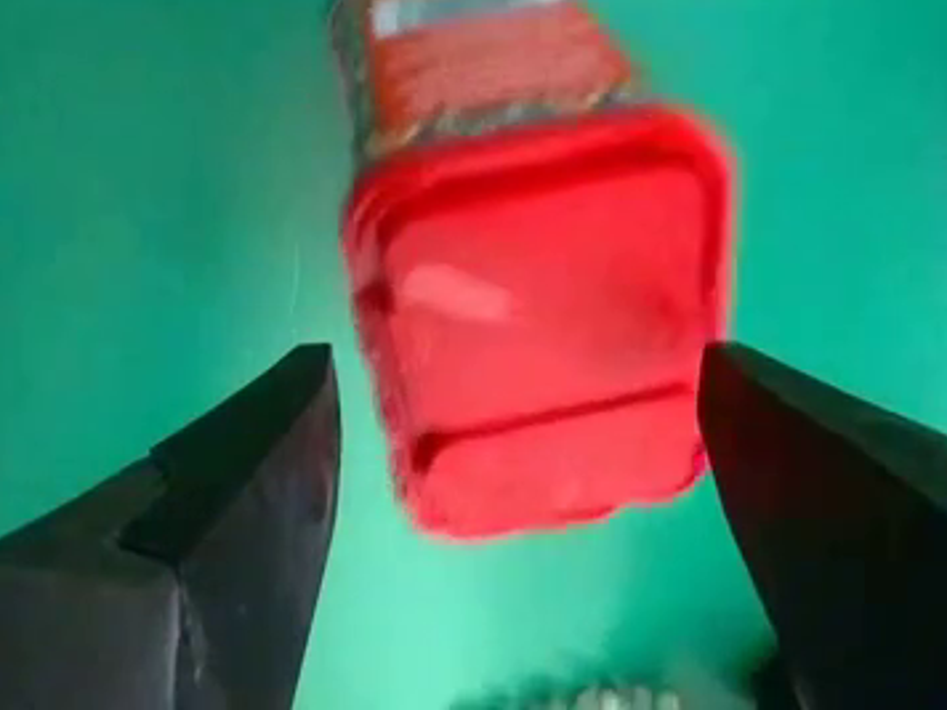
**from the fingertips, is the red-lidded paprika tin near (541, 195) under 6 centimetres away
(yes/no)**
Yes.

